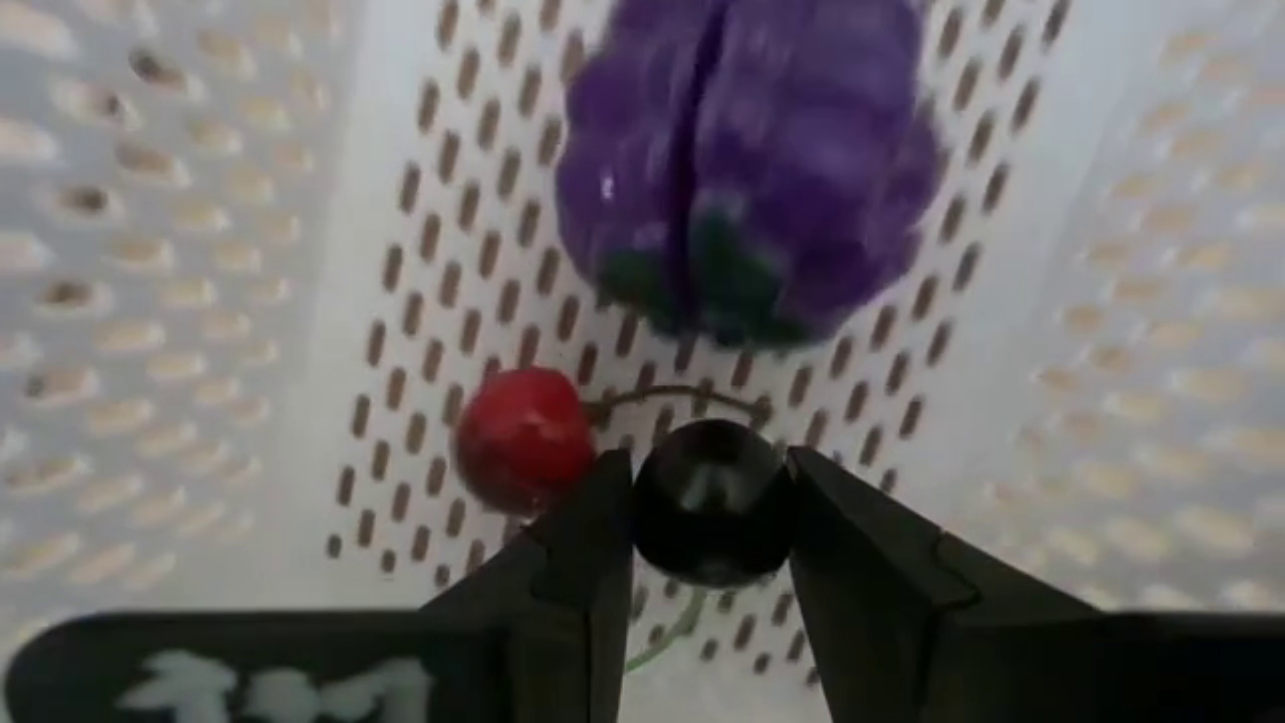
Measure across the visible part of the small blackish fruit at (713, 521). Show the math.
Real span: about 2.5 cm
Opposite edges: (713, 418), (713, 587)
Span in the image = 587 - 418 = 169 px
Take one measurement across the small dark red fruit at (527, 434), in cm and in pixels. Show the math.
Real span: about 2.4 cm
Opposite edges: (469, 483), (577, 393)
Span in the image = sqrt((577 - 469)^2 + (483 - 393)^2) = 141 px
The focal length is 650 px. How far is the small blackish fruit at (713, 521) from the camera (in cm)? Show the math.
Distance from the camera = focal length * real span / span in the image = 650 * 2.5 / 169 = 9.6 cm
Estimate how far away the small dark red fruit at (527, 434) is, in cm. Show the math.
Distance from the camera = focal length * real span / span in the image = 650 * 2.4 / 141 = 11.1 cm
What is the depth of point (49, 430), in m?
0.09
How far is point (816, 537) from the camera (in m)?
0.09
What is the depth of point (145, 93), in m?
0.09
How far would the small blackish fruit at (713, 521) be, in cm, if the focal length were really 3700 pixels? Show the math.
Distance from the camera = focal length * real span / span in the image = 3700 * 2.5 / 169 = 54.7 cm
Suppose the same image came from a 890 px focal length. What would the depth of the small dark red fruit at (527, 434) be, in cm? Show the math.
Distance from the camera = focal length * real span / span in the image = 890 * 2.4 / 141 = 15.1 cm
